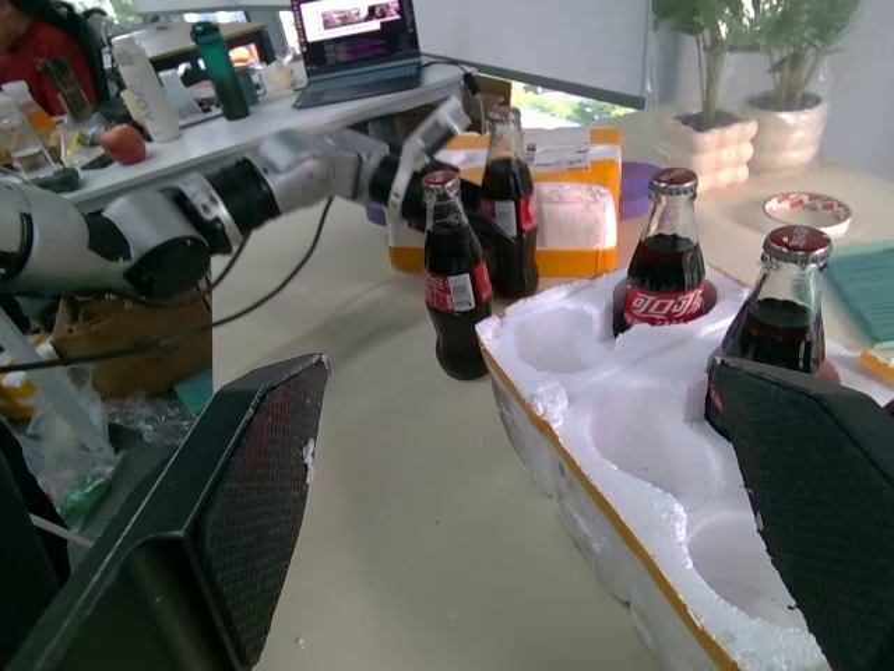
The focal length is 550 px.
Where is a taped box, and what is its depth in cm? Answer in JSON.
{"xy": [601, 408], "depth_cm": 31.0}
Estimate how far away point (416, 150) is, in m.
0.487
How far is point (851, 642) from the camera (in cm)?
6.6
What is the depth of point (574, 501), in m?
0.301
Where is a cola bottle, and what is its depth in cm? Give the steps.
Position in the image: (457, 280)
Edge pixels: (425, 277), (487, 273)
Apparent size = √((487 − 425)² + (277 − 273)²) = 62 px
Physical size ≈ 4.9 cm
Depth = focal length × physical size ÷ apparent size = 550 × 4.9 ÷ 62 = 43.5 cm
